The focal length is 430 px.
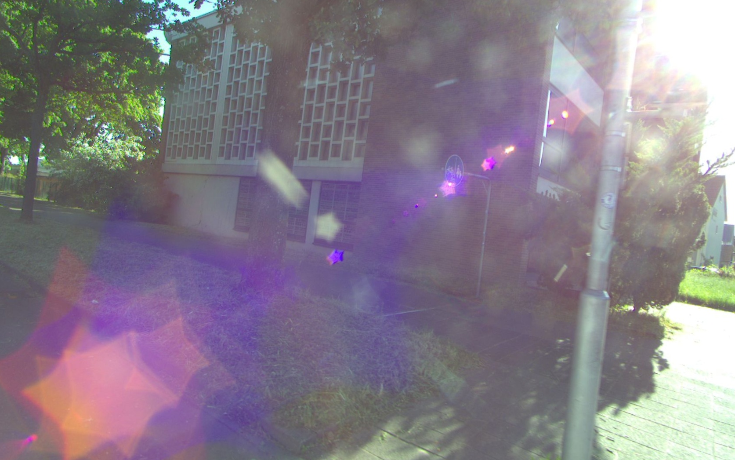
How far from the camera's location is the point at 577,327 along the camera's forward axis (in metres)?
7.74

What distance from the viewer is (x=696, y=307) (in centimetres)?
1250

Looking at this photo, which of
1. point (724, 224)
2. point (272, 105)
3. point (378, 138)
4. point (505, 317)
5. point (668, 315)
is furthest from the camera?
point (724, 224)

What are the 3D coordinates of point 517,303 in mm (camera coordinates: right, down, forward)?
(3156, 1490, 9041)

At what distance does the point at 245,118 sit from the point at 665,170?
16.5 meters

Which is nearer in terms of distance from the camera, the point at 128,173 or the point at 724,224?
the point at 128,173

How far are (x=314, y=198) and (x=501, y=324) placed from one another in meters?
10.3

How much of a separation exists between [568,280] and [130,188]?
20.8 meters

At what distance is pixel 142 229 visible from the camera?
1829cm

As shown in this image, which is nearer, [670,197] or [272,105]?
[272,105]

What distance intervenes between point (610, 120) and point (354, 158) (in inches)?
504

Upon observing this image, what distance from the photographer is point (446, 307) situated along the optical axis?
27.5 ft

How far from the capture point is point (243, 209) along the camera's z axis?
19.1m

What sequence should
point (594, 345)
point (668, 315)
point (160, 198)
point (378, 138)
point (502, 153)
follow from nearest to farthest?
point (594, 345), point (668, 315), point (502, 153), point (378, 138), point (160, 198)

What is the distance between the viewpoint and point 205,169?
20903 millimetres

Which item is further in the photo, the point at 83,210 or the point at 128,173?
the point at 83,210

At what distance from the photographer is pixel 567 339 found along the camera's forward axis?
6727 millimetres

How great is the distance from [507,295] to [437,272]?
301 cm

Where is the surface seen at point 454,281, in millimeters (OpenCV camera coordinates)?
(2205, 1252, 10855)

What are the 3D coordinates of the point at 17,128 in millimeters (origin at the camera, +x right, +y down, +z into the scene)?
(-27330, -7634, 34555)

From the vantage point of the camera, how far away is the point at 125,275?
7103mm

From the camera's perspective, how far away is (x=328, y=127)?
53.6ft

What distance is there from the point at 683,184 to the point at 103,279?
10.1m
